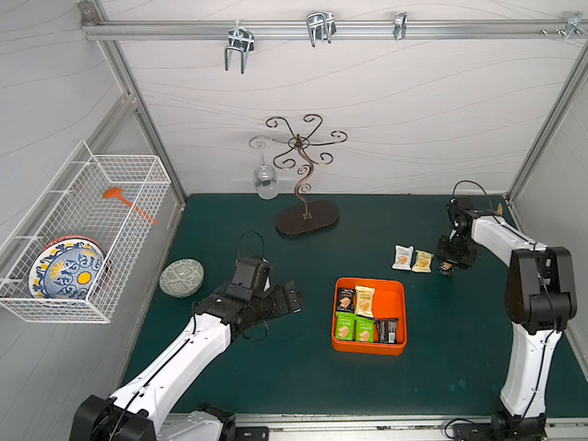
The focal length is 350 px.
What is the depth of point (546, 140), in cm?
106.9
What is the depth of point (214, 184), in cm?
121.4
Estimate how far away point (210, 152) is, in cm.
111.1
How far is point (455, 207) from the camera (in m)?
0.88
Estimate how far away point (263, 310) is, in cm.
70.5
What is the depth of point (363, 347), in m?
0.87
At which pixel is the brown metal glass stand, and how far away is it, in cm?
(321, 217), 116.2 cm
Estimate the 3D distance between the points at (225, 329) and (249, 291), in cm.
9.8
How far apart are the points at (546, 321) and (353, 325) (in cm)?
45.7
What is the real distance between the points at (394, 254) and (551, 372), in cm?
52.3
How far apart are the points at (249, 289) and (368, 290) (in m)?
0.43
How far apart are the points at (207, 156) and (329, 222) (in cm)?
44.9
